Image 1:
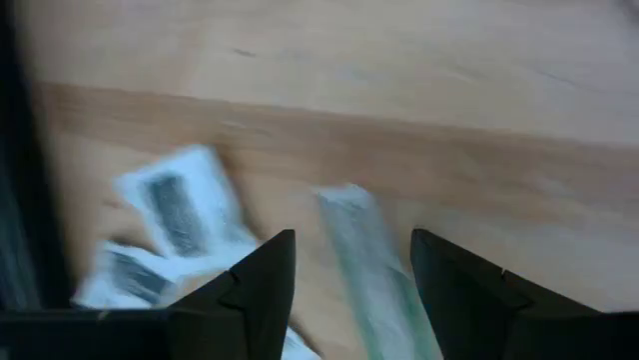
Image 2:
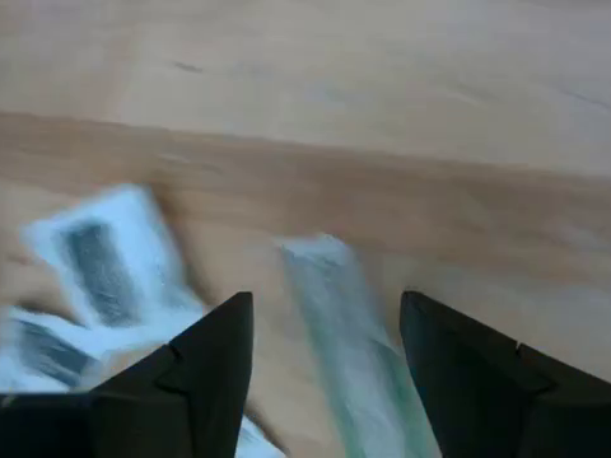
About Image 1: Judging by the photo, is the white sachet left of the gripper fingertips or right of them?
Left.

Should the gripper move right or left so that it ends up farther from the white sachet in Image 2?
Right.

